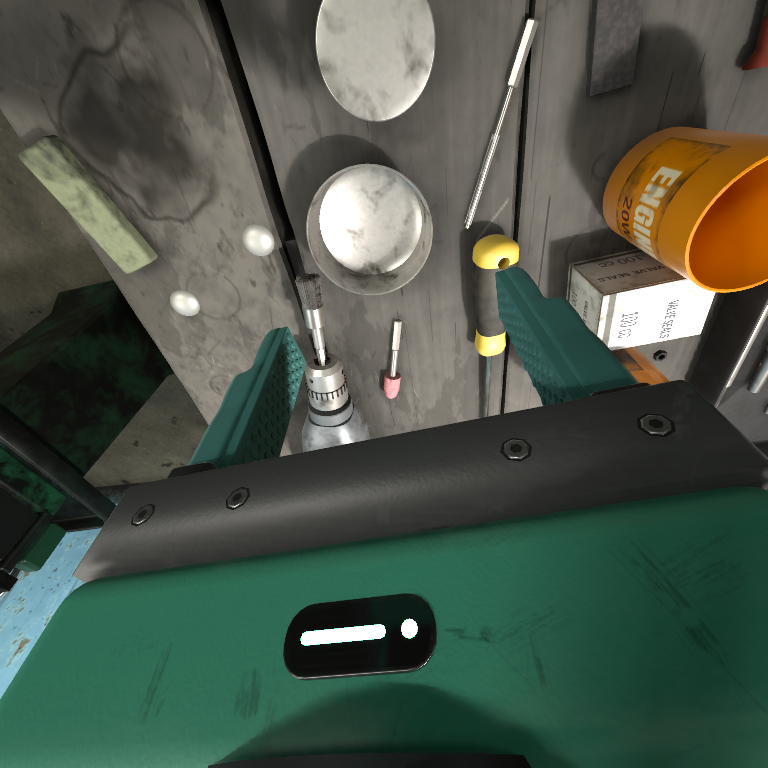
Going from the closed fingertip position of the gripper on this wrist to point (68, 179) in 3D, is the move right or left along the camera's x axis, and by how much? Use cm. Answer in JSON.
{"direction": "left", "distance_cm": 21.8}

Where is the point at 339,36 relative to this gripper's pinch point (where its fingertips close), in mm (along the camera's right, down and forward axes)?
(-27, -156, 39)

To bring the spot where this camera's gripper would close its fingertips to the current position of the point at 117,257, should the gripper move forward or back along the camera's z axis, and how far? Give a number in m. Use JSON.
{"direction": "forward", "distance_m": 0.129}

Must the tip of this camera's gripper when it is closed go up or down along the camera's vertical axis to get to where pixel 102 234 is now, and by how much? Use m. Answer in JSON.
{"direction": "up", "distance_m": 0.085}

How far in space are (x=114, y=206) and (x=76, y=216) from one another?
26 millimetres

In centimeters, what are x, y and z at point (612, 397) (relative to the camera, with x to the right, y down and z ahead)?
(3.9, 0.2, 6.1)

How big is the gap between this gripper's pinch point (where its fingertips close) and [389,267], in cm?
16.1

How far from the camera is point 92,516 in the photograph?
3.103 feet

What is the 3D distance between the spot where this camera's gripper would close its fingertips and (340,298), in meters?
0.18

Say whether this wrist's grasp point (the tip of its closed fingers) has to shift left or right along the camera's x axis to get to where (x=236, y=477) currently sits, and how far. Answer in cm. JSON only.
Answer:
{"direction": "left", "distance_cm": 3.3}

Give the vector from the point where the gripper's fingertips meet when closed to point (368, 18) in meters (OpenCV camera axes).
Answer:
(-0.011, -0.161, 0.035)

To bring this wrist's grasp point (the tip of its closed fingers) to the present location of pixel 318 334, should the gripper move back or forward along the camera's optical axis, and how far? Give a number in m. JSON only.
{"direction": "forward", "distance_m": 0.149}

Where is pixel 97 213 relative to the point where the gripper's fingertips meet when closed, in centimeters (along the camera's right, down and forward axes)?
(-20.9, -9.6, 10.9)

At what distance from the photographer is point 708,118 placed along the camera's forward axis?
0.24 meters

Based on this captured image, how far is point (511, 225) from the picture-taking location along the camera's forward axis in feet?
0.92

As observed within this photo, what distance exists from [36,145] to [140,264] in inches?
3.36

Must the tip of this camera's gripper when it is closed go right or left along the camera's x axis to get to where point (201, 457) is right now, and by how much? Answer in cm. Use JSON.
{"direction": "left", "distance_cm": 5.4}

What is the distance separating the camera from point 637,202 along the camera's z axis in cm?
22.5

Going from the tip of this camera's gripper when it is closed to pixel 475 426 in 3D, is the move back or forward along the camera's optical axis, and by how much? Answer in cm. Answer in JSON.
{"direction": "back", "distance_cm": 8.6}

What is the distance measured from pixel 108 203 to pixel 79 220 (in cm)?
2.5
